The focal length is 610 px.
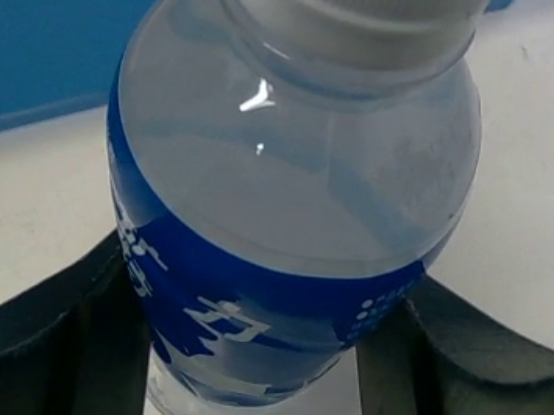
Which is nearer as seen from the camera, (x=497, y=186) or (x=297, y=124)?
(x=297, y=124)

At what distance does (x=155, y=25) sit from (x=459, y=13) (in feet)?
0.146

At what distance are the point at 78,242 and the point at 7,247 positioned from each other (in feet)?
0.087

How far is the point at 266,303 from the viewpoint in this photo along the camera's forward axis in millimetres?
87

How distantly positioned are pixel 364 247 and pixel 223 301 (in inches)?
0.86

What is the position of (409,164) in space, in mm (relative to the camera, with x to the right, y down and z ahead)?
(18, -6, 82)

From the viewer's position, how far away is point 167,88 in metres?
0.083

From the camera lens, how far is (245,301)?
8.8 centimetres

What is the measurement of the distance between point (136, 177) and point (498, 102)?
0.825ft

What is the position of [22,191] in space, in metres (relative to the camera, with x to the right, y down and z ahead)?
(-0.102, -0.007, 0.246)

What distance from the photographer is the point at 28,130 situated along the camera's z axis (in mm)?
256

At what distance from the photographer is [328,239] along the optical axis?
0.081 metres

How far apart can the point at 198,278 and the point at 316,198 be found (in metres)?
0.021

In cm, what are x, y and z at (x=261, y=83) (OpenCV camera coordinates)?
(-0.2, -1.6, 7.7)

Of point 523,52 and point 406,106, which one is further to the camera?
point 523,52

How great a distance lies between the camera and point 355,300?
89mm

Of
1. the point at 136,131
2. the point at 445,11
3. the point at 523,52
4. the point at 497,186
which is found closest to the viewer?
the point at 445,11

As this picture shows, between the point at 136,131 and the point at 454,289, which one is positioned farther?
the point at 454,289

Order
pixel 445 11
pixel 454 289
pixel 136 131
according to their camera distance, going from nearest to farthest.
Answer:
pixel 445 11 < pixel 136 131 < pixel 454 289

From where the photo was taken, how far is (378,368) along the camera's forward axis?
10.4 cm

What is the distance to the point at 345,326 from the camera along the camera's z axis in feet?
0.316

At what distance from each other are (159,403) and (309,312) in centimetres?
13.0

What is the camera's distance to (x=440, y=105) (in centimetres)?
8.4
